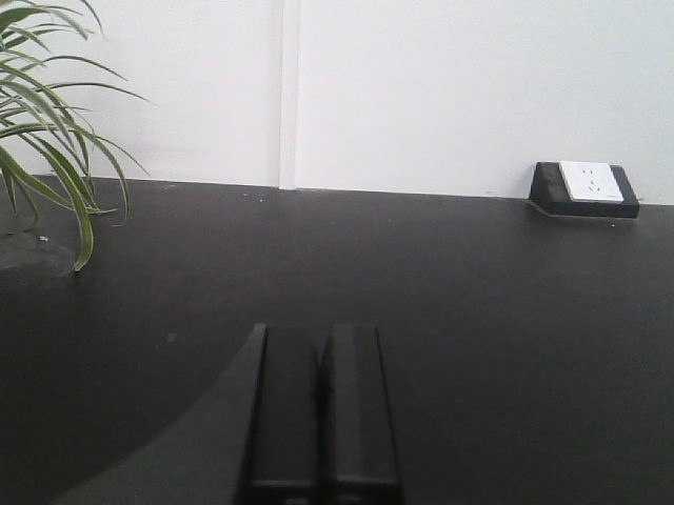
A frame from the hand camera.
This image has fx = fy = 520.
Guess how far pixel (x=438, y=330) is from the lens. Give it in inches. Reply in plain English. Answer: Looking through the camera, pixel (x=438, y=330) is about 19.2 inches away.
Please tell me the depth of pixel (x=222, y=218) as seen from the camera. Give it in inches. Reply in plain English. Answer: The scene depth at pixel (x=222, y=218) is 29.1 inches.
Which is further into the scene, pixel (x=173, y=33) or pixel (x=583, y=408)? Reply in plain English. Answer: Seen from the camera, of pixel (x=173, y=33) and pixel (x=583, y=408) the further one is pixel (x=173, y=33).
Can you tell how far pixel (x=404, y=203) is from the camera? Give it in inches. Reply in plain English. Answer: Pixel (x=404, y=203) has a depth from the camera of 33.6 inches.
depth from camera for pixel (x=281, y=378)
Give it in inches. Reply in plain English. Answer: The depth of pixel (x=281, y=378) is 3.8 inches.
